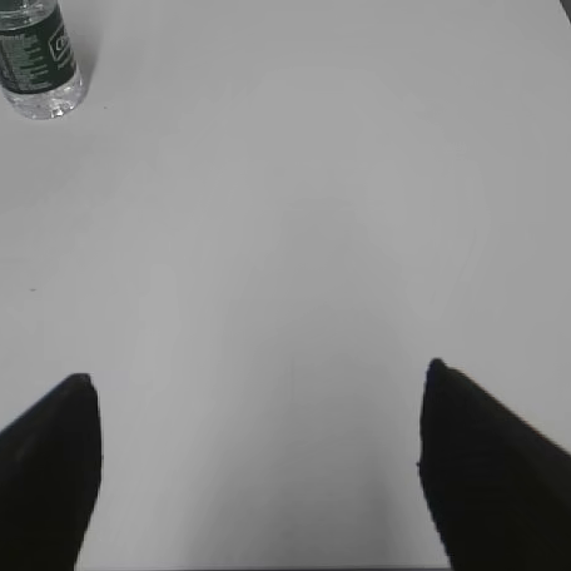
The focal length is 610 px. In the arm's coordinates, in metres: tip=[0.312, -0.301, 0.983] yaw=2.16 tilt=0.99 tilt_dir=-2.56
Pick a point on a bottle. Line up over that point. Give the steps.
Bottle: at (28, 51)
Going straight down, the gripper lands at: (256, 564)
Offset right in the picture ≈ -0.155 m
Offset up in the picture ≈ 0.325 m
Picture right, in the arm's axes = (cos(yaw), sin(yaw)) = (cos(2.16), sin(2.16)) = (-0.556, 0.831)
Picture up, in the arm's axes = (-sin(yaw), cos(yaw)) = (-0.831, -0.556)
Move = offset right · picture right + offset up · picture up = -0.155 · (-0.556, 0.831) + 0.325 · (-0.831, -0.556) = (-0.184, -0.310) m
Target = tip + move = (0.312, -0.301) + (-0.184, -0.310) = (0.128, -0.611) m
Length of the move = √((-0.184)² + (-0.310)²) = 0.360 m
Lined up already (within 0.02 m)? 0.360 ≥ 0.02, so no
